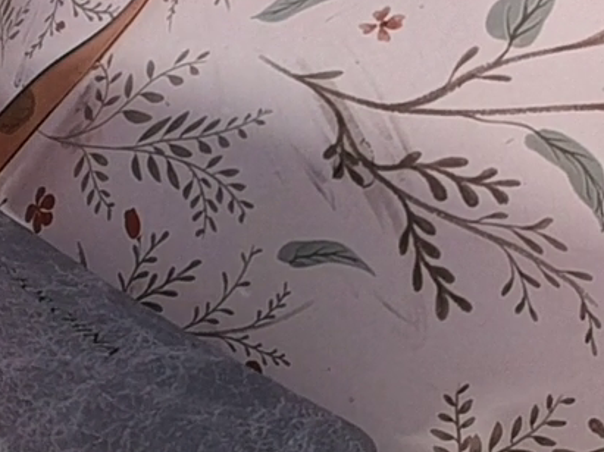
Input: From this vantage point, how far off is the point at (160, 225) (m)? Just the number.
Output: 0.144
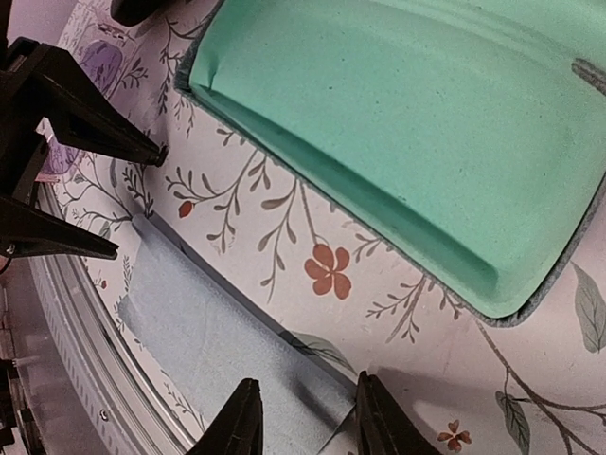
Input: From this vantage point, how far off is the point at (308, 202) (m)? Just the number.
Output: 0.110
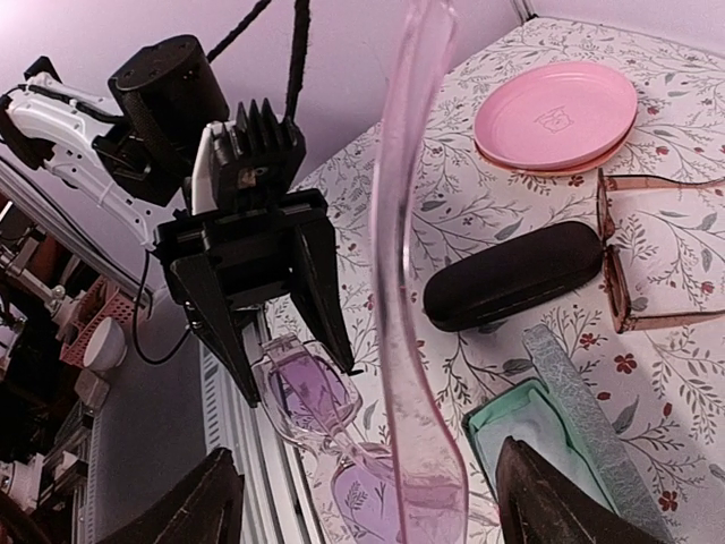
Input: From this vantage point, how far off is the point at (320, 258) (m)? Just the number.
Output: 0.200
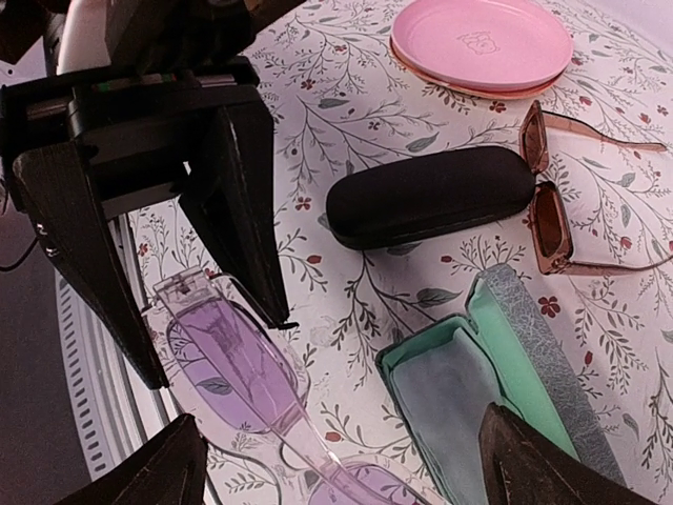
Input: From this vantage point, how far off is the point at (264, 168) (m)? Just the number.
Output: 0.121
